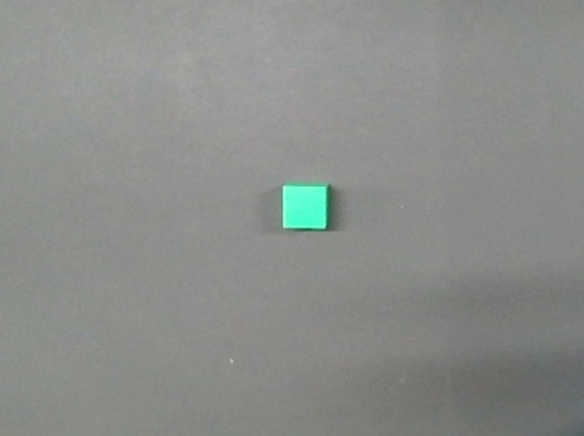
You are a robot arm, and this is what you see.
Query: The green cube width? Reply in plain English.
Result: The green cube is roughly 36 millimetres across.
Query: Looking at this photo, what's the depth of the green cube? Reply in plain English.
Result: The camera's distance to the green cube comes out to 530 millimetres.
